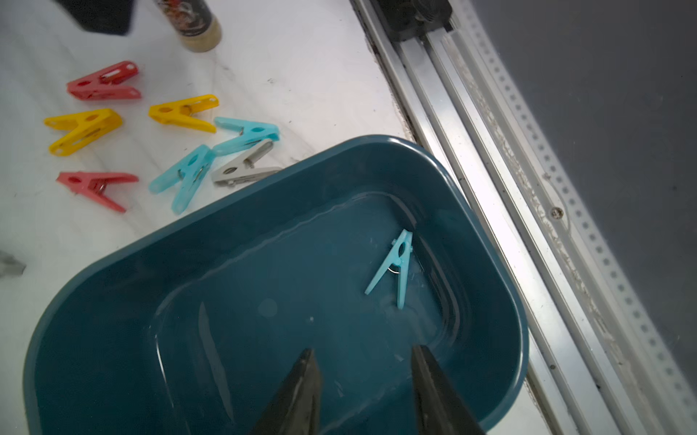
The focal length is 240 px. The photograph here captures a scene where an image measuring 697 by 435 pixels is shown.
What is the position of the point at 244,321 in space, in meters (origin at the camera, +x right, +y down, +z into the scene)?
(-0.084, 0.073, 0.181)

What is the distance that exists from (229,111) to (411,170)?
170mm

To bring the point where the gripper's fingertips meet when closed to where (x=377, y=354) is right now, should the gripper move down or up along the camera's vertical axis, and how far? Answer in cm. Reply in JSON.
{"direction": "down", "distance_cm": 4.5}

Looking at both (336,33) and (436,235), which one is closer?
(436,235)

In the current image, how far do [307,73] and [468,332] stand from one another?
246mm

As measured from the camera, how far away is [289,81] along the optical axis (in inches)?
8.87

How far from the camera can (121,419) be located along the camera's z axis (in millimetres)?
136

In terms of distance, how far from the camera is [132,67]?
21.4cm

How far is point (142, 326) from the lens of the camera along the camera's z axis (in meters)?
0.17

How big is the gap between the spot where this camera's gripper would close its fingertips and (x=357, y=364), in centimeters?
9.8

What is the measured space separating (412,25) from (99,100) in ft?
0.93

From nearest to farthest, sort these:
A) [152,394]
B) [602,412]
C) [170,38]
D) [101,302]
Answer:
[101,302], [152,394], [602,412], [170,38]

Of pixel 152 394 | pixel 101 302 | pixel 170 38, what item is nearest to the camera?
pixel 101 302

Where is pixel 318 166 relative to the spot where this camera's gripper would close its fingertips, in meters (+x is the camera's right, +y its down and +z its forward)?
(-0.022, -0.077, 0.044)

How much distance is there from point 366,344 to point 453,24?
0.29 metres

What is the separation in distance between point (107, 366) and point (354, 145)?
18.4 centimetres

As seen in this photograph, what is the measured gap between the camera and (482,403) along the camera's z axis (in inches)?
5.14

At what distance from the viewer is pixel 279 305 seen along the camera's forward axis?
185 millimetres

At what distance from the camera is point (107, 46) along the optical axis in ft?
0.73

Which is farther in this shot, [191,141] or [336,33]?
[336,33]

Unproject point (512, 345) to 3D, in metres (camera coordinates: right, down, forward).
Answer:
(0.085, 0.065, 0.133)

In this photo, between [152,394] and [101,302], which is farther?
[152,394]

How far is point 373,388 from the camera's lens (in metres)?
0.18

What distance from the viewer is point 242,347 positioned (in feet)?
0.58

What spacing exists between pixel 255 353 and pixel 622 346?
279 millimetres

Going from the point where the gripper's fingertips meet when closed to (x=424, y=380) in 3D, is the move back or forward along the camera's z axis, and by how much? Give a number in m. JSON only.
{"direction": "back", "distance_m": 0.020}

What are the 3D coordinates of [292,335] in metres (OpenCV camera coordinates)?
(-0.047, 0.082, 0.181)
